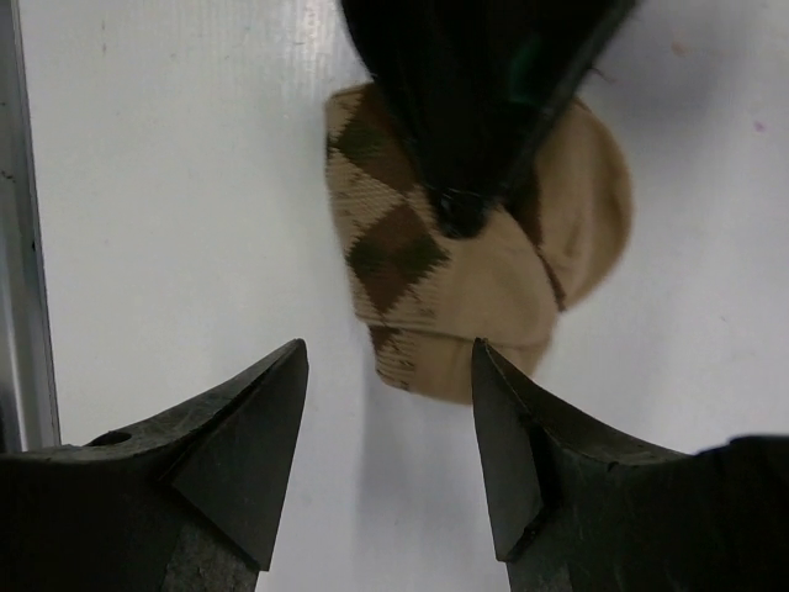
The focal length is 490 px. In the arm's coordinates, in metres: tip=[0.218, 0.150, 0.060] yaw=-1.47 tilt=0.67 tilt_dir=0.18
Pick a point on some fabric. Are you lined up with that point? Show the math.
Fabric: at (432, 292)
Where the gripper would land if it went straight down: (390, 344)
Error right in the picture ≈ 0.013 m
Error up in the picture ≈ 0.018 m
Picture right, in the arm's axes = (cos(yaw), sin(yaw)) = (cos(-1.47), sin(-1.47)) = (0.101, -0.995)
Picture up, in the arm's axes = (-sin(yaw), cos(yaw)) = (0.995, 0.101)
Move = error right × picture right + error up × picture up = 0.013 × (0.101, -0.995) + 0.018 × (0.995, 0.101) = (0.019, -0.011) m
Target = tip + move = (0.218, 0.150) + (0.019, -0.011) = (0.237, 0.139) m
Distance to move = √(0.019² + (-0.011)²) = 0.022 m
Lined up (within 0.02 m)? 0.022 ≥ 0.02, so no
